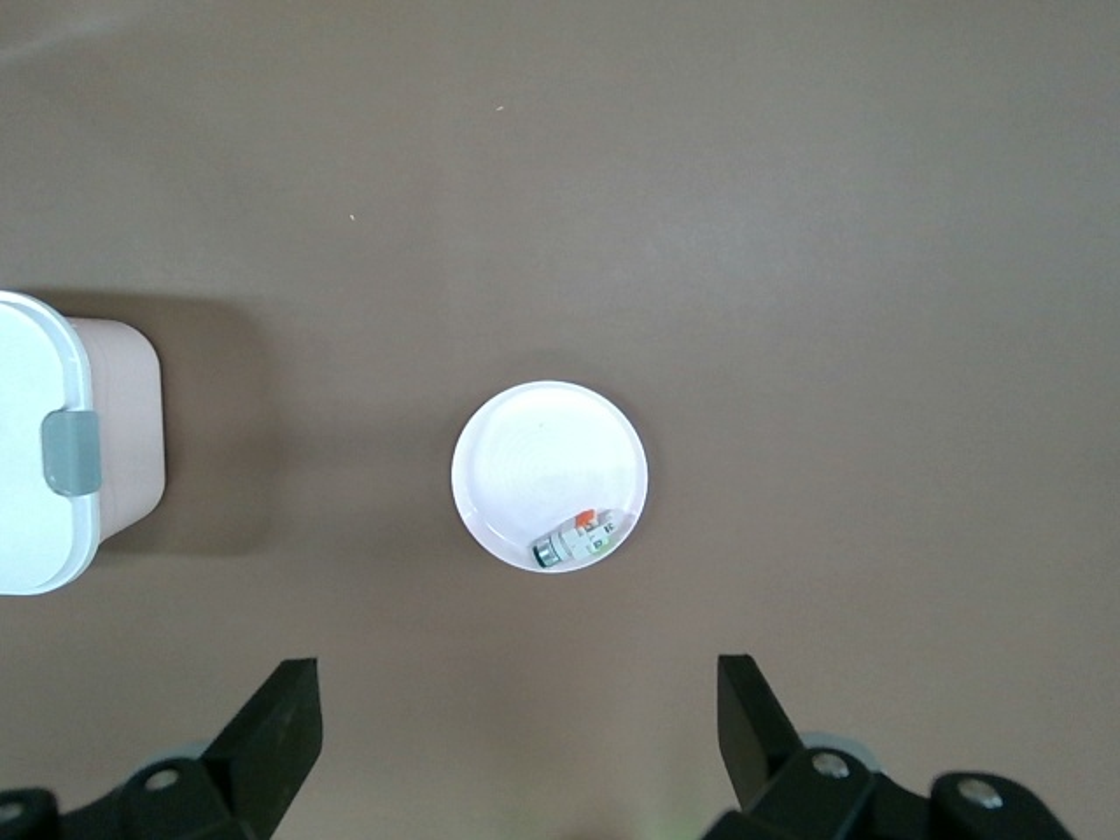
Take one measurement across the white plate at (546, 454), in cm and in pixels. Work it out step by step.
Physical span ≈ 18.4 cm
Opposite edges: (452, 477), (646, 477)
Span in the image = 646 - 452 = 194 px
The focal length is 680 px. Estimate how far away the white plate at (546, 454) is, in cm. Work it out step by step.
Distance = focal length * physical span / span in the image = 680 * 18.4 / 194 = 64.5 cm
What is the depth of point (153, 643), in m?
0.700
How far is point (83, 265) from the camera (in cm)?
64.4
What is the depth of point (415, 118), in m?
0.610
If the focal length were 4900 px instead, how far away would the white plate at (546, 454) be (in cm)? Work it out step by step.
Distance = focal length * physical span / span in the image = 4900 * 18.4 / 194 = 464.7 cm
